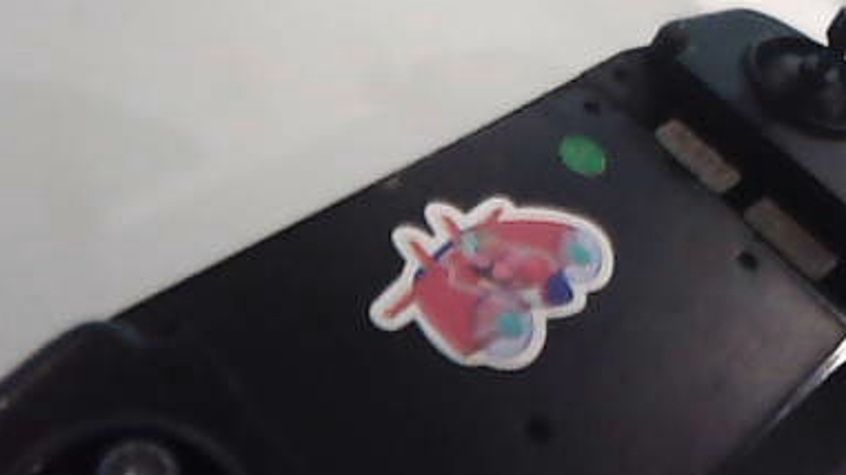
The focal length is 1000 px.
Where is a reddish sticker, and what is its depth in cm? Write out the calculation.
Pixel: (498, 269)
Edges: (400, 253), (581, 308)
Size in the image = sqrt((581 - 400)^2 + (308 - 253)^2) = 189 px
True size: about 3.5 cm
Depth = focal length * true size / size in the image = 1000 * 3.5 / 189 = 18.5 cm
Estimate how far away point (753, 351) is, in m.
0.191
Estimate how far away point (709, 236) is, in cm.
20.5
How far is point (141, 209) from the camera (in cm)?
19.9
